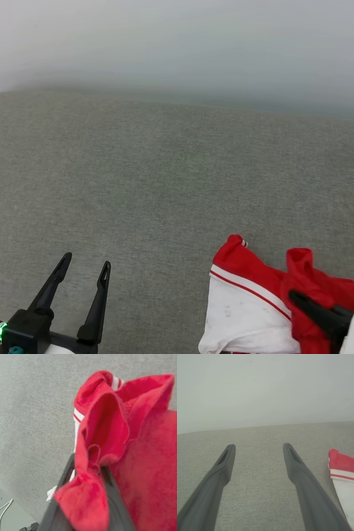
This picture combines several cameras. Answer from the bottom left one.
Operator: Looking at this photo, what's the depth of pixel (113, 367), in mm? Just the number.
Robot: 262
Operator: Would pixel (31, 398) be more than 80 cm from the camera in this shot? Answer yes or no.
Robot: No.
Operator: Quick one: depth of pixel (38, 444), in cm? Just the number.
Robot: 30.7
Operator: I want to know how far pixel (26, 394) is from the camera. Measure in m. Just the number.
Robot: 0.363
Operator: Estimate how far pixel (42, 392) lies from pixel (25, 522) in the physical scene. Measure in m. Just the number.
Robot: 0.654
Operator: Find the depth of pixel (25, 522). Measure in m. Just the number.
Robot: 0.783
